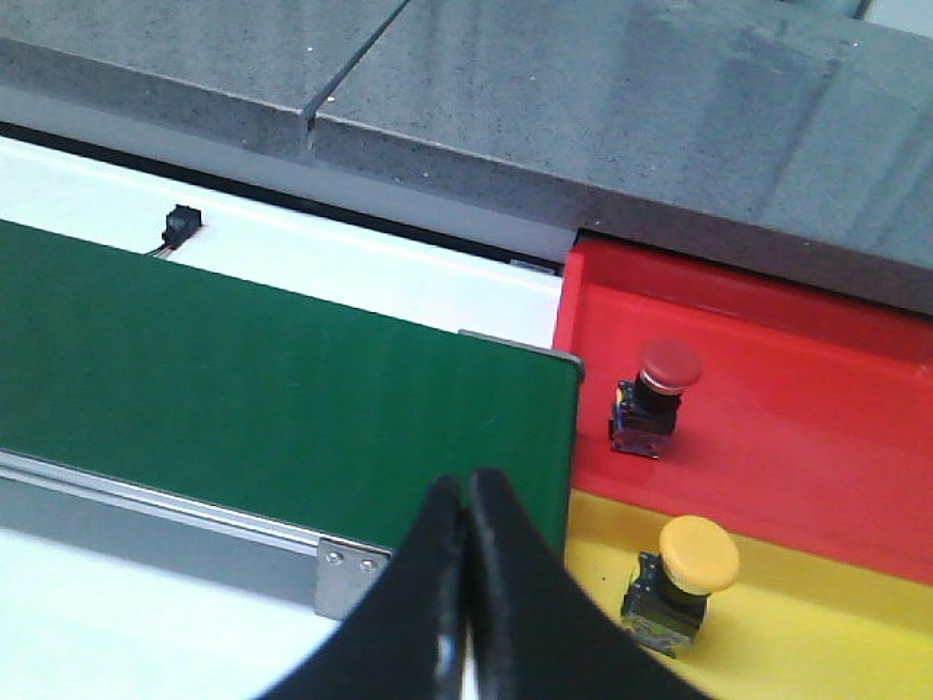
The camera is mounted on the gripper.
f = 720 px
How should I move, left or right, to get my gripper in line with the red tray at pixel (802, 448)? Right.
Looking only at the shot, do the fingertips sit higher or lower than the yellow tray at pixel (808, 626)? Higher.
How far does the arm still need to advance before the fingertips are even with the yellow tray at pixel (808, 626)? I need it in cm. 22.1 cm.
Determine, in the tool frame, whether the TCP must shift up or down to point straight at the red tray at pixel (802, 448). Down.
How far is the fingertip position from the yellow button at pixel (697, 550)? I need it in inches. 10.0 in.
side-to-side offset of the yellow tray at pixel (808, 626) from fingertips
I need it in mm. Right: 186 mm.
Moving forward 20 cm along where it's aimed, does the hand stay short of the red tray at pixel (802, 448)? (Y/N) Y.
